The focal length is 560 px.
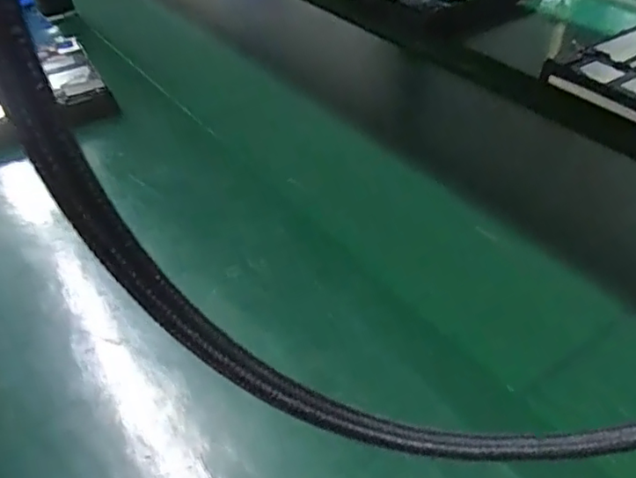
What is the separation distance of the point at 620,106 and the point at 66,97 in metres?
0.56

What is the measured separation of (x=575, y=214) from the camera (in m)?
0.53

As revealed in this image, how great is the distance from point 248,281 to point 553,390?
22.4cm

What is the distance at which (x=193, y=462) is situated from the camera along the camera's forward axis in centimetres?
31.7

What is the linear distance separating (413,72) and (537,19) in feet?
0.68

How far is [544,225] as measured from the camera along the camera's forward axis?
0.56 metres

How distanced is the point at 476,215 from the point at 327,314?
6.54 inches

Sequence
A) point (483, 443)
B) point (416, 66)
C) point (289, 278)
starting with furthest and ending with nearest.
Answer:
point (416, 66), point (289, 278), point (483, 443)

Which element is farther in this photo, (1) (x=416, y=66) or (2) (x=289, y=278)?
(1) (x=416, y=66)

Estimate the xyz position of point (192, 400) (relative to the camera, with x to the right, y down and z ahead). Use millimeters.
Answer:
(-77, 100, 347)

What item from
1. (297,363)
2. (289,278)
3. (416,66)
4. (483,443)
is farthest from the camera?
(416,66)

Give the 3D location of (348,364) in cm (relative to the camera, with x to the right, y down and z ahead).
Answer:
(2.0, 8.1, 35.9)

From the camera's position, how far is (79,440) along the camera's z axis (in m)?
0.33

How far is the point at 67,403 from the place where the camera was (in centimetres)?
34.4

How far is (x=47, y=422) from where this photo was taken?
1.111 ft

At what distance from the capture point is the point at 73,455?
0.32 m

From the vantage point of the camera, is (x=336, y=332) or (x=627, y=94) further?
(x=627, y=94)

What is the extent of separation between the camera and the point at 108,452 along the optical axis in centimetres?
32.1

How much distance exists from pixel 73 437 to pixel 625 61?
2.089ft

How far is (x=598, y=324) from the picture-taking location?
0.38 metres

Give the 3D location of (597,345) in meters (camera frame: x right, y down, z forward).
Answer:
(0.189, 0.072, 0.369)

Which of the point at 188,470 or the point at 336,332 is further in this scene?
the point at 336,332

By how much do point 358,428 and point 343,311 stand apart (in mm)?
286
